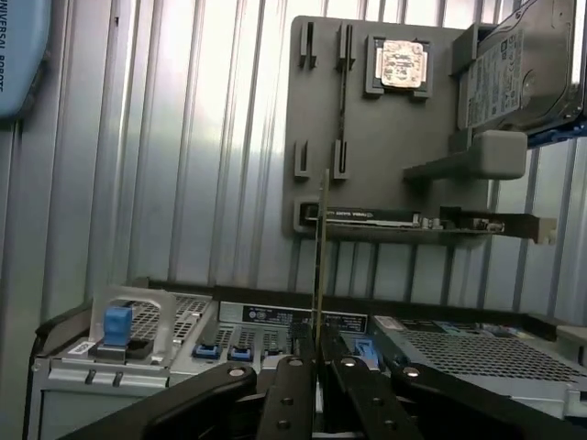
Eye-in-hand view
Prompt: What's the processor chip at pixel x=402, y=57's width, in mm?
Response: 43 millimeters.

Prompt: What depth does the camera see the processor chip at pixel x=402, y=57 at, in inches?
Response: 13.4 inches.

